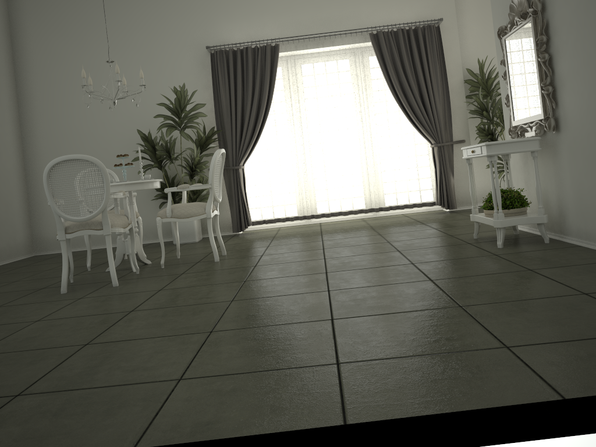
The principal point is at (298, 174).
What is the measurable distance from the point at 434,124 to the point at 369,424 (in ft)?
19.0

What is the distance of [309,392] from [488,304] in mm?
1156

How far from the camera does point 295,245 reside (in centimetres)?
535

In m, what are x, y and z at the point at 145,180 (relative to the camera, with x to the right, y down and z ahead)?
(-1.41, 0.05, 4.74)

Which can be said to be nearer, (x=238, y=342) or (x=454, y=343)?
(x=454, y=343)

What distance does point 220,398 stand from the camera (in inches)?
66.5

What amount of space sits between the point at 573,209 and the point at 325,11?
4.70 metres

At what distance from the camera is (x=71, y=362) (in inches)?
88.5

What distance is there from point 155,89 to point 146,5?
1.22 metres

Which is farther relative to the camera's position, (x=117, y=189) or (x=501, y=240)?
(x=117, y=189)

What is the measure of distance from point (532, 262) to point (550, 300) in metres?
0.91

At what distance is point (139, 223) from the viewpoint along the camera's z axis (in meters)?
5.41

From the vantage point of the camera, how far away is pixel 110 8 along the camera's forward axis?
292 inches

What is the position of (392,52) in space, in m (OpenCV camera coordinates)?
(1.30, -1.69, 7.06)

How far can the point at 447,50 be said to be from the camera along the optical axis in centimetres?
726

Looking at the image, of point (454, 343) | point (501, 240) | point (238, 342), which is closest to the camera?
point (454, 343)

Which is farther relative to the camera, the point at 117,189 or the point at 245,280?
the point at 117,189

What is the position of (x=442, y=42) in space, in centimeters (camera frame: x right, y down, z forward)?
(198, -182, 705)

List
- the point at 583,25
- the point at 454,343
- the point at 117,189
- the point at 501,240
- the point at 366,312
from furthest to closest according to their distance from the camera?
the point at 117,189 → the point at 501,240 → the point at 583,25 → the point at 366,312 → the point at 454,343

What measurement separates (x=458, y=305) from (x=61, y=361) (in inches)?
72.4

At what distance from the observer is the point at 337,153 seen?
7210 millimetres

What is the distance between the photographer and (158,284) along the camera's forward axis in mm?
3919

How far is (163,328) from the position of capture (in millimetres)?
2638
